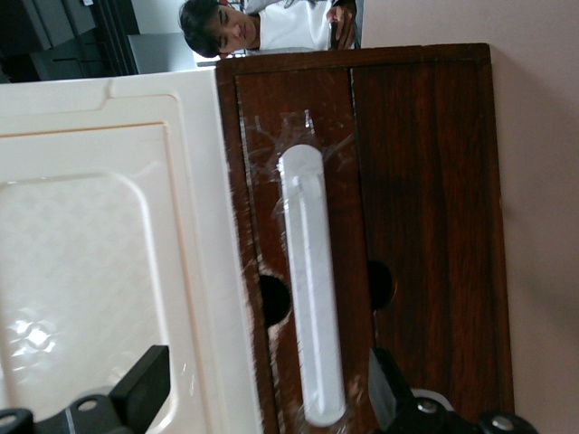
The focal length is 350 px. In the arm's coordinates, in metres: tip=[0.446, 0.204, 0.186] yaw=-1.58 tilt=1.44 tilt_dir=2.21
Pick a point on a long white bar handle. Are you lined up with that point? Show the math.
Long white bar handle: pixel (313, 290)
Spot straight below the gripper: right of the picture
Error right in the picture ≈ -0.054 m
Error up in the picture ≈ -0.054 m
Picture right, in the arm's axes = (cos(yaw), sin(yaw)) = (cos(-1.58), sin(-1.58)) = (-0.009, -1.000)
Picture up, in the arm's axes = (-sin(yaw), cos(yaw)) = (1.000, -0.009)
Move = error right × picture right + error up × picture up = -0.054 × (-0.009, -1.000) + (-0.054) × (1.000, -0.009) = (-0.054, 0.054) m
New position = tip + move = (0.446, 0.204) + (-0.054, 0.054) = (0.392, 0.258) m
Length of the move = √((-0.054)² + 0.054²) = 0.076 m
Lined up (within 0.02 m)? 0.076 ≥ 0.02, so no
